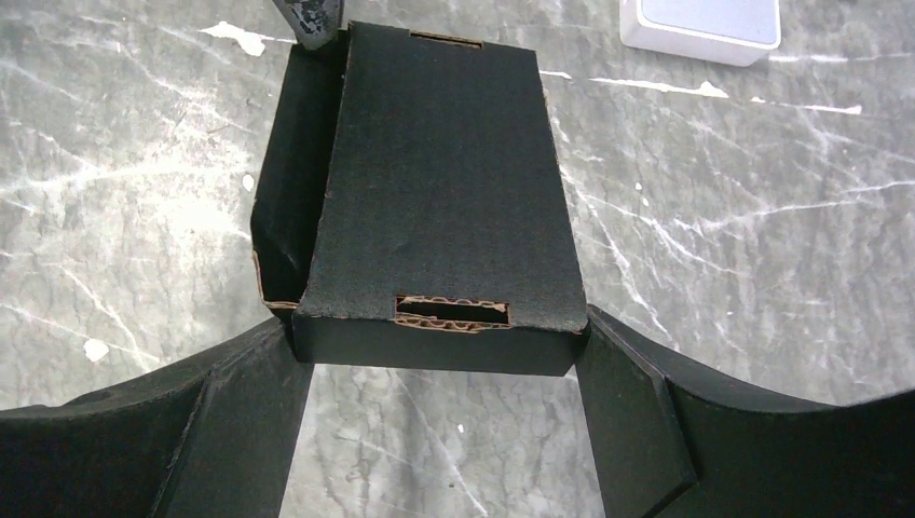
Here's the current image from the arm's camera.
How wide is the box located at (442, 288), for grasping purposes?

Probably around 9 centimetres.

Could you estimate how far the box located at (442, 288) is from the camera?

It's about 12 centimetres away.

